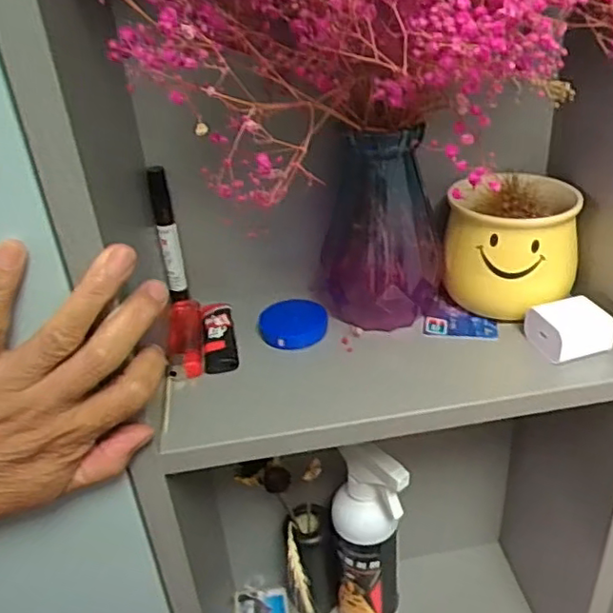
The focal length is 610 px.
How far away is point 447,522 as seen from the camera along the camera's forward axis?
0.701 m

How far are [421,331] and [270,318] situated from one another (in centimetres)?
11.2

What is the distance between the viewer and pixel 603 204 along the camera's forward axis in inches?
16.51

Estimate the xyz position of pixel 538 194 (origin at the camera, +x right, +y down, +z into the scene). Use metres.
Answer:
(0.169, -0.081, 0.435)

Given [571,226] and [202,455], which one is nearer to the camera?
[202,455]

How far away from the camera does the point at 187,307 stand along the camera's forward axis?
48.0cm

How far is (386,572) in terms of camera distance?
0.609 m

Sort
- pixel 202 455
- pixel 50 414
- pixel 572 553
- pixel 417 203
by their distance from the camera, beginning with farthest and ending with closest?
pixel 572 553, pixel 417 203, pixel 202 455, pixel 50 414

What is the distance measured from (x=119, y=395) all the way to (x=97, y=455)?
0.043m

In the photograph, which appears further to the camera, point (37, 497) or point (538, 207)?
point (538, 207)

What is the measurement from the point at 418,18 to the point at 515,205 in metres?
0.222

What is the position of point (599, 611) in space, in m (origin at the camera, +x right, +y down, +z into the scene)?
(0.252, 0.262, 0.520)

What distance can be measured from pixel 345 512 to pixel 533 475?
0.194m

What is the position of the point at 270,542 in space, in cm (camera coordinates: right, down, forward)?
(-3.9, 26.4, 70.2)

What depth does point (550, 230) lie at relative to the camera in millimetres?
413

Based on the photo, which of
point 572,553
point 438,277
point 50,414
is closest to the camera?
point 50,414

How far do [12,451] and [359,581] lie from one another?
1.335 ft

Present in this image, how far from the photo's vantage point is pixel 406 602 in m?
0.711

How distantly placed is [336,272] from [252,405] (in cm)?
10.9

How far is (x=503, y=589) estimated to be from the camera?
768mm

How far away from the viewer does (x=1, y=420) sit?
0.982 feet

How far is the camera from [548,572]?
601 millimetres

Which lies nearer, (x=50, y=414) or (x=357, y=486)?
(x=50, y=414)
